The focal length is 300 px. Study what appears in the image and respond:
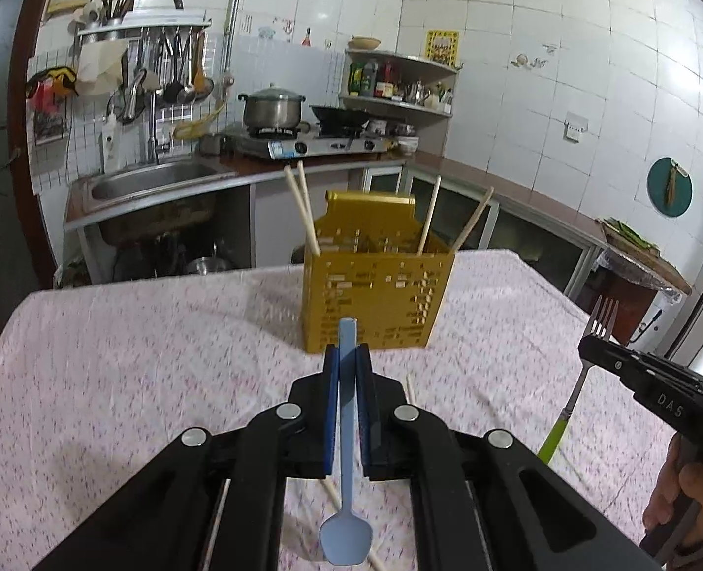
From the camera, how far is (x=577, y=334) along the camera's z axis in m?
0.422

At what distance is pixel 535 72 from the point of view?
4.061ft

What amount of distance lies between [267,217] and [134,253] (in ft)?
2.193

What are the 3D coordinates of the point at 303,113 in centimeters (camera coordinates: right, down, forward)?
(-27.4, -99.9, 155.9)

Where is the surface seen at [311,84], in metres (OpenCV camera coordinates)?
(-0.227, -1.171, 1.489)

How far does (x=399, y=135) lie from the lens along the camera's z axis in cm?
186.5

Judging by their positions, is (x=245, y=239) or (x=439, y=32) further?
(x=439, y=32)

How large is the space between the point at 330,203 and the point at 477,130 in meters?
1.827

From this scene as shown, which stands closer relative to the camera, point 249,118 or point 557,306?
point 557,306

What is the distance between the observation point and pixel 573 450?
0.243m

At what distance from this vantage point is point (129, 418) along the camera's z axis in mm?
218

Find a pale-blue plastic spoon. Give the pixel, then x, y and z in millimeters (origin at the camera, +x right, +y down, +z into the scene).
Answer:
(347, 463), at (-1, 75, 113)

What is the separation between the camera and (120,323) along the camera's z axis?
12.44 inches

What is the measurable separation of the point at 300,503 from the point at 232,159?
1.188m

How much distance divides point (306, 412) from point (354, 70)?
2.052m

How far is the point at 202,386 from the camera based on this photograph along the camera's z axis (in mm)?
273

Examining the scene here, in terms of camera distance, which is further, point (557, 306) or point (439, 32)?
point (439, 32)

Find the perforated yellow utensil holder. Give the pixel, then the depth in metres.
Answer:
(376, 301), 0.318 metres

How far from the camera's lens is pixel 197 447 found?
0.201ft
